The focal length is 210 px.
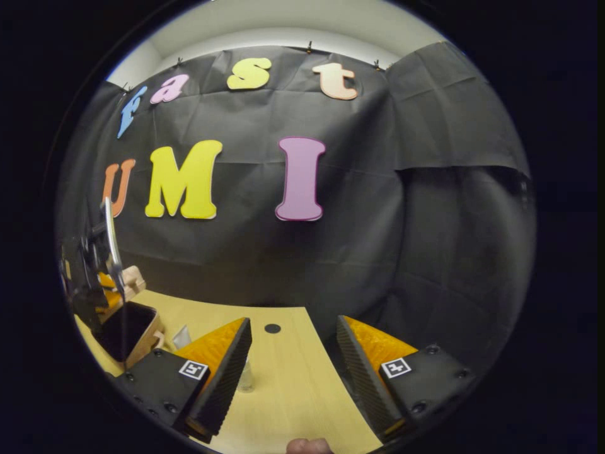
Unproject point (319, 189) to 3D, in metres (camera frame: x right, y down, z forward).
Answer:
(0.065, -0.158, 0.750)

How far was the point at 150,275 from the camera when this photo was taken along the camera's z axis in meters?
0.670

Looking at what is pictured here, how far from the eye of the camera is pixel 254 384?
35.2 cm

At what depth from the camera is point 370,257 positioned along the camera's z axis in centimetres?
83.8

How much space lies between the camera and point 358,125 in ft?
2.459

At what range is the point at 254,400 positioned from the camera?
0.295 m

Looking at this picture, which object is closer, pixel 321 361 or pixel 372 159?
pixel 321 361

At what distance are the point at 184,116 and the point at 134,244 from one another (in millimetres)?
645

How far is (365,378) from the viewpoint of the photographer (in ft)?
0.218

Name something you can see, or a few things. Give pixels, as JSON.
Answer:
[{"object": "suitcase", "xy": [134, 327]}]

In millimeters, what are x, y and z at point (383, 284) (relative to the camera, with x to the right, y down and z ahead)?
(382, 291, 881)

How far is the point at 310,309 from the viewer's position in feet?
2.651

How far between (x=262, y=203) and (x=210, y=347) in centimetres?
65.6

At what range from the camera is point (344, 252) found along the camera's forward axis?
80.7 centimetres

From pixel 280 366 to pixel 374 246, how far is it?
63.5 centimetres

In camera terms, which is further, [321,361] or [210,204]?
[210,204]

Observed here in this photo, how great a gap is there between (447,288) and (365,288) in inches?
14.58
